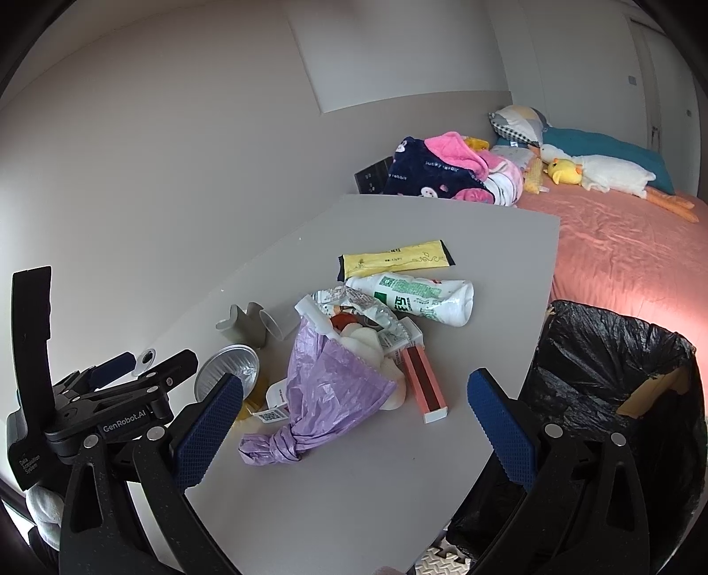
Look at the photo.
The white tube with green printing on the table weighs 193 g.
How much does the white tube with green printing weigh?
193 g
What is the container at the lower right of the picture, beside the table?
A bin with a black liner
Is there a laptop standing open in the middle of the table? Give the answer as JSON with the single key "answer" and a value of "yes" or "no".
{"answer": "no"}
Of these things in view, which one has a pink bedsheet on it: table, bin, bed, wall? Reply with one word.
Bed
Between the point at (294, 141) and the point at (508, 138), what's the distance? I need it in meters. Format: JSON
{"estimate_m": 1.613}
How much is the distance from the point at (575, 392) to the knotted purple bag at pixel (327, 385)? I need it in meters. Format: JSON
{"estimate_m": 0.487}
